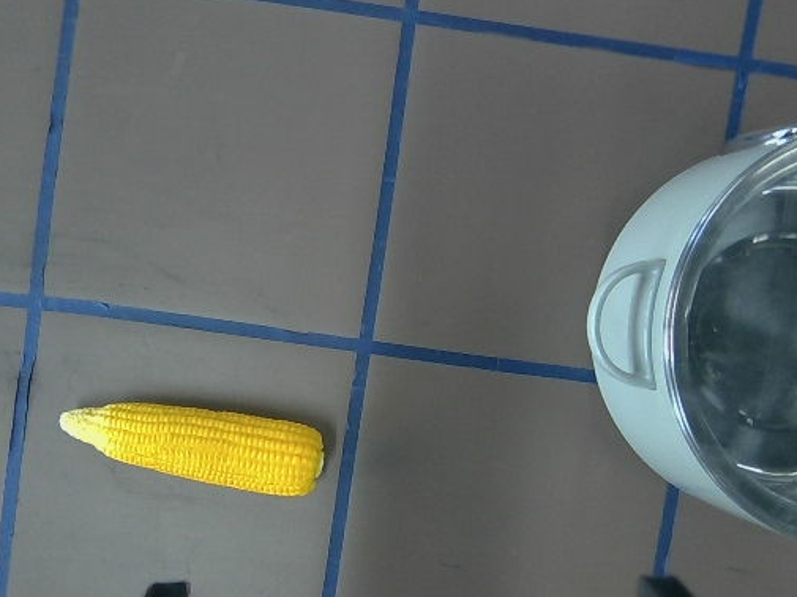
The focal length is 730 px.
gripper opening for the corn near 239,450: 48 mm.
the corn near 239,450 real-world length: 187 mm.
